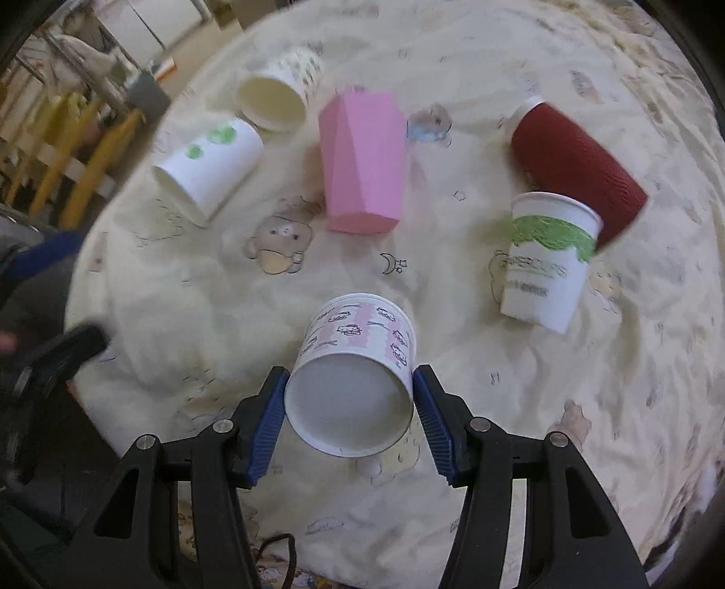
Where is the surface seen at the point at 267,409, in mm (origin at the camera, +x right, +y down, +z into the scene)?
(-28, 36, 85)

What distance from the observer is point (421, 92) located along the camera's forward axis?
21.5cm

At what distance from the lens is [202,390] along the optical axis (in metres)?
0.174

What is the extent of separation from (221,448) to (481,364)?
175mm

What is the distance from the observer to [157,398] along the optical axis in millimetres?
178

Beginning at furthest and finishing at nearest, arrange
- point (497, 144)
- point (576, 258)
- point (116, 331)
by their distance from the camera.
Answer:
1. point (497, 144)
2. point (116, 331)
3. point (576, 258)

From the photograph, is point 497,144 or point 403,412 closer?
point 403,412

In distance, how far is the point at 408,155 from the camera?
20.9 cm

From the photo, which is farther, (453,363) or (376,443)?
(453,363)

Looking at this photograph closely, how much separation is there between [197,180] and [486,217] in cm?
21.9

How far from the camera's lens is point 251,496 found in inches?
6.89

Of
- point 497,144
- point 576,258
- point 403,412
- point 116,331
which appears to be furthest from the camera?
point 497,144

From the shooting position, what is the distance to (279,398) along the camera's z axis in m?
0.096

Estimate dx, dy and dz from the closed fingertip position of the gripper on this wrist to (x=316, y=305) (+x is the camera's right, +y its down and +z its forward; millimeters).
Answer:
(-25, -34, 68)

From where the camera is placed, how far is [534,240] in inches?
5.64

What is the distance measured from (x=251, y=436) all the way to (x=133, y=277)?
8.18 inches

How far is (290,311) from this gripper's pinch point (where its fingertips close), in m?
0.086

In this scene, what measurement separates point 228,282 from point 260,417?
0.508ft

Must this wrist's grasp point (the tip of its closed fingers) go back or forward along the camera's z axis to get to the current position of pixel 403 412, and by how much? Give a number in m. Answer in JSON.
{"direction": "back", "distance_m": 0.033}

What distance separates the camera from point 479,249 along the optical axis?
19.2 cm

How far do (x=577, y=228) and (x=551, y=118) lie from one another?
10.0 cm

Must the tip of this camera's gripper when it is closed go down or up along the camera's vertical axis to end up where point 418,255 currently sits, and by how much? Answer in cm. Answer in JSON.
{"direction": "up", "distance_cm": 7.0}

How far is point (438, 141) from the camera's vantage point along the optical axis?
20.9cm

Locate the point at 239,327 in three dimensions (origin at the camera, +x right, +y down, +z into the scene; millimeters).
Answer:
(-80, 19, 189)

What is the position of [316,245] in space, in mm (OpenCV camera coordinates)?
(-26, -42, 207)

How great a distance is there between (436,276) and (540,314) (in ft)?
0.263
